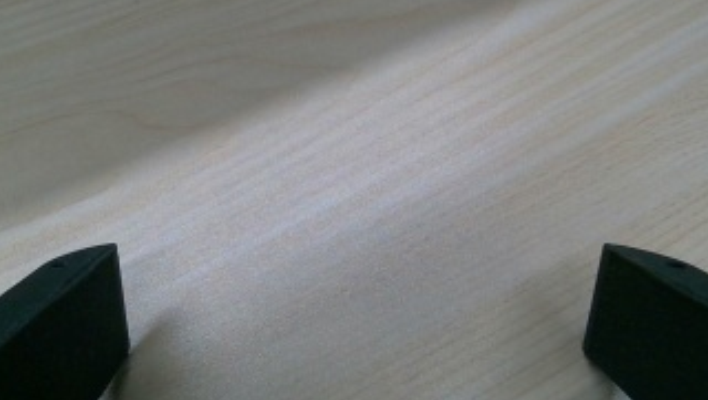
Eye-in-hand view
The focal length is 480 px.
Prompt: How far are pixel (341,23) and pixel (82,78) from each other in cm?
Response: 10.2 cm.

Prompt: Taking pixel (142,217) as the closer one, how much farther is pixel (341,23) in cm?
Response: 4.5 cm.

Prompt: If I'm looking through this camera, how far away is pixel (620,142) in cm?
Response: 17.4 cm.

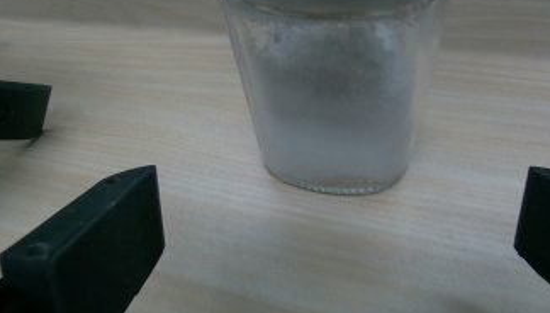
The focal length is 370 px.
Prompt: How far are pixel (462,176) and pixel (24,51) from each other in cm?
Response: 22.1 cm.

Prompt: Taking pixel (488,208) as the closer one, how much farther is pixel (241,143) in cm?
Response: 3.2 cm.

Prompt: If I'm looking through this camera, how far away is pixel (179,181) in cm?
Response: 13.2 cm.

